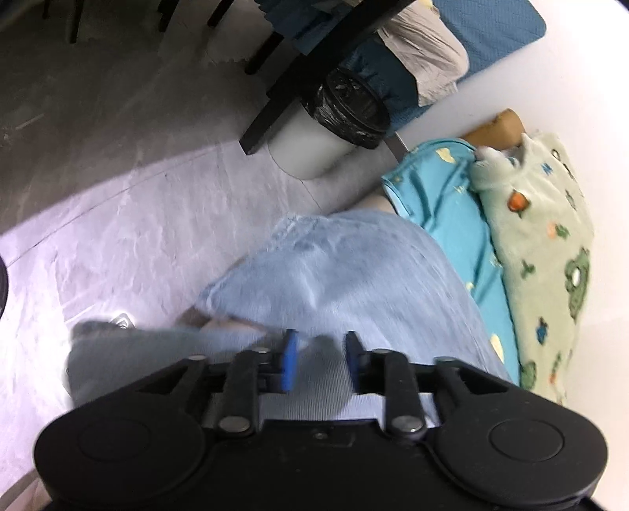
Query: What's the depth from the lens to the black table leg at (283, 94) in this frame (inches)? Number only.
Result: 21.7
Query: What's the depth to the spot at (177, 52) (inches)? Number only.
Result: 25.2
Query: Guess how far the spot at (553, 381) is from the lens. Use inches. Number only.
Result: 21.7
